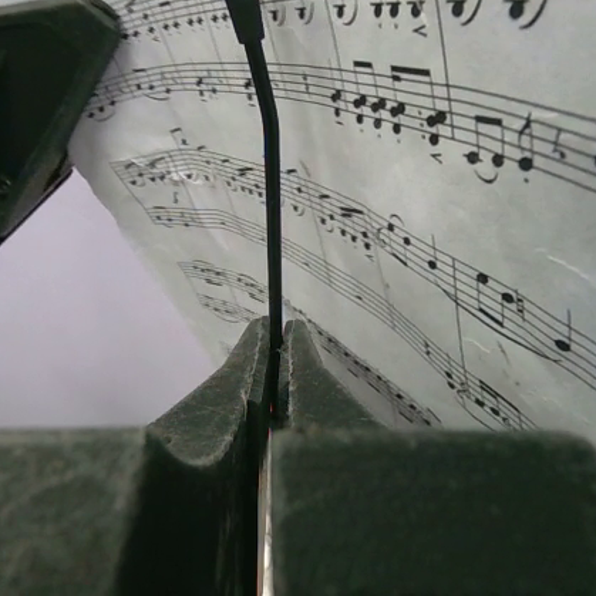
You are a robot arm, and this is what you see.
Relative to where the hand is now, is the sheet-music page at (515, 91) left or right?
Right.
